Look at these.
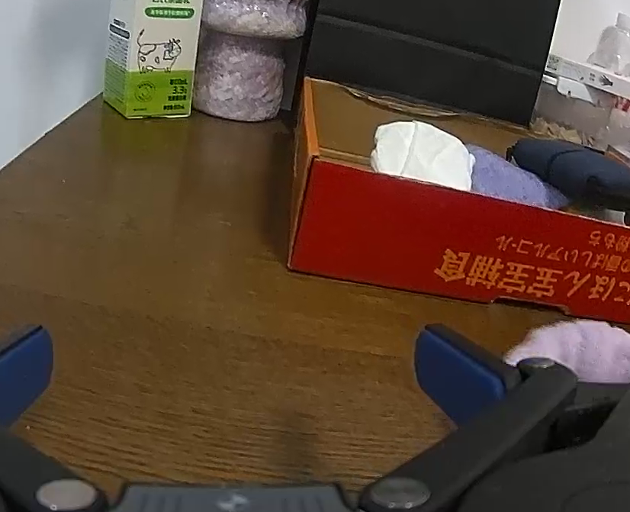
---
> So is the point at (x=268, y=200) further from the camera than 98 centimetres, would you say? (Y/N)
N.
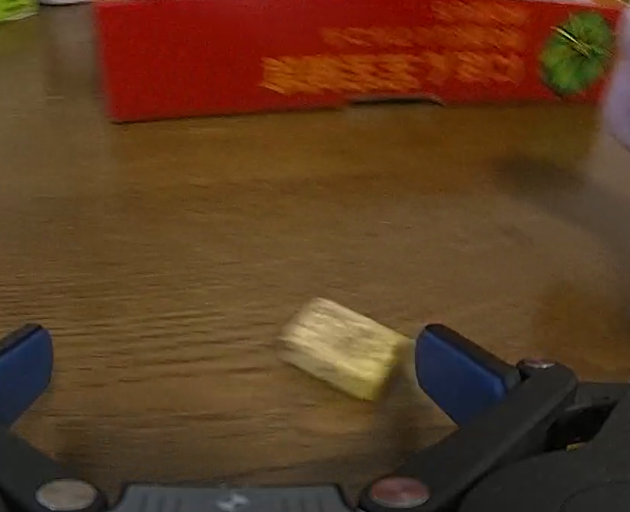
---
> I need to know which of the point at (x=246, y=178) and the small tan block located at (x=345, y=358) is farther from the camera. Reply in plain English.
Ranking the point at (x=246, y=178) and the small tan block located at (x=345, y=358) by depth, the farther comes out as the point at (x=246, y=178).
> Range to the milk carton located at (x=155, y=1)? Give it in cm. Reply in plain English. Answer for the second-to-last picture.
The z-distance from the camera to the milk carton located at (x=155, y=1) is 47.5 centimetres.
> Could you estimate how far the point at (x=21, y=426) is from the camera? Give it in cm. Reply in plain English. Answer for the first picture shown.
The estimated depth of the point at (x=21, y=426) from the camera is 18.9 centimetres.
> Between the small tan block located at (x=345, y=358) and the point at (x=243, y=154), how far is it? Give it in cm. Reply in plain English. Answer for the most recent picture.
distance from the point at (x=243, y=154) to the small tan block located at (x=345, y=358) is roughly 14.2 centimetres
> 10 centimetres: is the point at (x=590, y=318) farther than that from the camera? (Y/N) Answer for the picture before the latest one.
Y.
